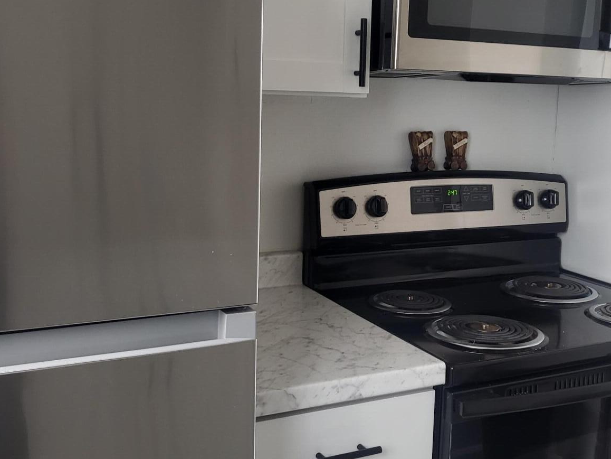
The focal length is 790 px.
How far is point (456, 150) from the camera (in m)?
2.01
